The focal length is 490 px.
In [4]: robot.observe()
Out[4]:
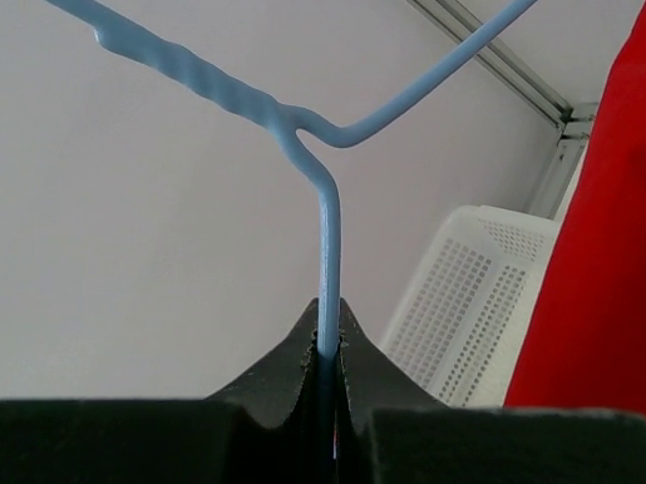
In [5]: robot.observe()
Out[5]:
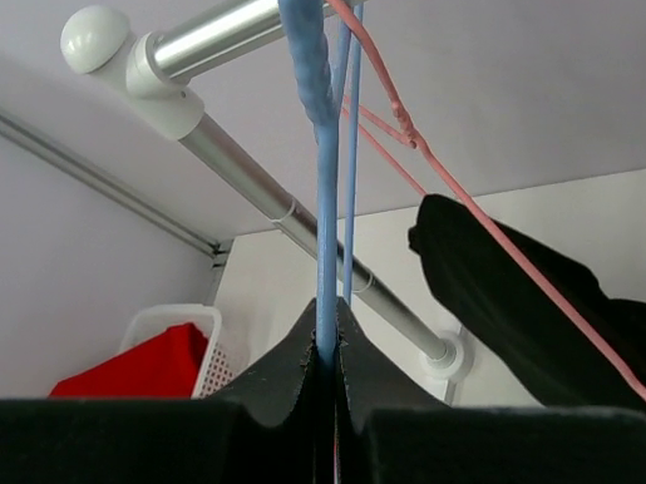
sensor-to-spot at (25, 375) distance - 77.2 centimetres
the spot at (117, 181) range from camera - 88.2 centimetres
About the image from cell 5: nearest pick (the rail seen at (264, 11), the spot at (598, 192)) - the rail seen at (264, 11)
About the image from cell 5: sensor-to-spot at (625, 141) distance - 52.3 centimetres
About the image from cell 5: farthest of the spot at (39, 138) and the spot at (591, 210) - the spot at (39, 138)
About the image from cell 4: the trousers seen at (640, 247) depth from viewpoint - 16.2 centimetres
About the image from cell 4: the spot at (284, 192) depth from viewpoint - 61.6 centimetres
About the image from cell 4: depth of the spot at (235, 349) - 62.7 centimetres
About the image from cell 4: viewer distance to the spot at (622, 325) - 11.6 centimetres
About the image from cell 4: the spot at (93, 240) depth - 53.7 centimetres
